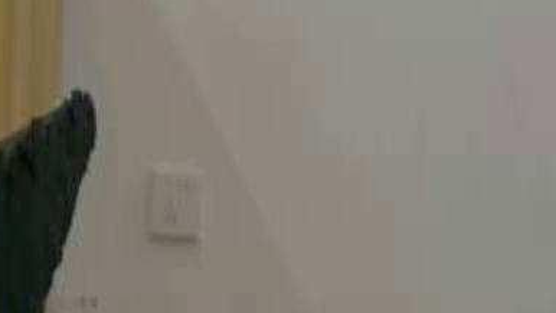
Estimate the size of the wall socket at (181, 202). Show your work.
Physical span ≈ 8.8 cm
Edge pixels: (149, 202), (202, 202)
Span in pixels = 202 − 149 = 53 px
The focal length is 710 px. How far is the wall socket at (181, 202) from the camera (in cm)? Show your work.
Depth = focal length × physical span / span in pixels = 710 × 8.8 / 53 = 117.9 cm
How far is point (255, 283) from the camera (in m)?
1.207
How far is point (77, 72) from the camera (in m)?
1.118
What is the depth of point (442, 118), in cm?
126.2
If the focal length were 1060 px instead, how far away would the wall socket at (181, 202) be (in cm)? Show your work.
Depth = focal length × physical span / span in pixels = 1060 × 8.8 / 53 = 176.0 cm
